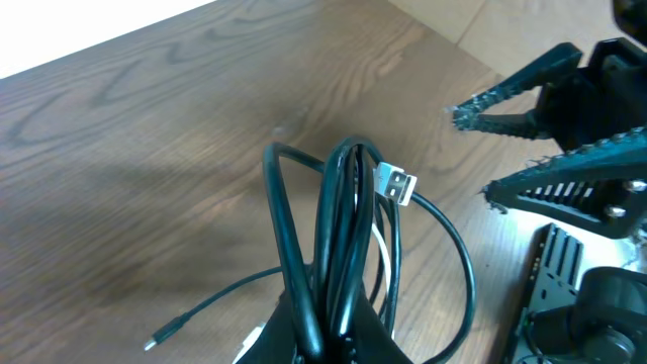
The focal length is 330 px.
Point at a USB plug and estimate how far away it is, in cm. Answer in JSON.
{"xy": [397, 186], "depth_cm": 13.8}
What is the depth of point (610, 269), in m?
0.339
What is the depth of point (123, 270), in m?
0.356
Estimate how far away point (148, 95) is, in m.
0.486
